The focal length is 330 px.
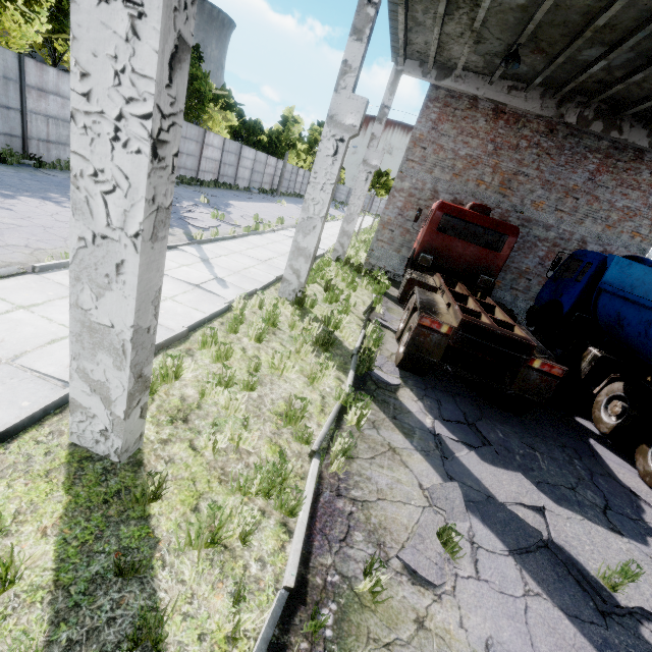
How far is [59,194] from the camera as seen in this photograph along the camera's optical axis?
35.8 ft

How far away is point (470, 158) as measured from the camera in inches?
527

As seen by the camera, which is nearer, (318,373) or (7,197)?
(318,373)

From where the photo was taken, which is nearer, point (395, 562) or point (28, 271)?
point (395, 562)

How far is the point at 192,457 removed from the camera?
140 inches

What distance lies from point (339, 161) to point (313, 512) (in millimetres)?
6954

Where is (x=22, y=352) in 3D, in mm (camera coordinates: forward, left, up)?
(4133, 3842, -342)

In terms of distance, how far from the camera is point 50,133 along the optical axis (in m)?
14.0

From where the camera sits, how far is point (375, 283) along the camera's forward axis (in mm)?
12523

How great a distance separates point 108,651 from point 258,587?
1020 mm

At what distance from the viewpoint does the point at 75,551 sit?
250 centimetres

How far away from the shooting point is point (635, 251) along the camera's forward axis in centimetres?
1323

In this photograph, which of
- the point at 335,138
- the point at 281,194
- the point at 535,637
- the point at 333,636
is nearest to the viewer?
the point at 333,636

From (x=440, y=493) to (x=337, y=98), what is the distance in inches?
302

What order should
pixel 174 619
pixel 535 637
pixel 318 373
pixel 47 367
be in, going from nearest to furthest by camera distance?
pixel 174 619 < pixel 535 637 < pixel 47 367 < pixel 318 373

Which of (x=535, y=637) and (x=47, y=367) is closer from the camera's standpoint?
(x=535, y=637)

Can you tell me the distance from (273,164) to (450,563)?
39742 millimetres

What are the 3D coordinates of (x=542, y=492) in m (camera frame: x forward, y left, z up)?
(4.82, -3.20, -2.46)

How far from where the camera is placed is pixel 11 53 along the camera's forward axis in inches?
466

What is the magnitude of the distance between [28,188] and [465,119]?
15.7 meters

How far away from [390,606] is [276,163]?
134ft

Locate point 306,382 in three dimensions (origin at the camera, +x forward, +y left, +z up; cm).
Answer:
(552, 34, -96)

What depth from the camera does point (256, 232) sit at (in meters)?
14.9
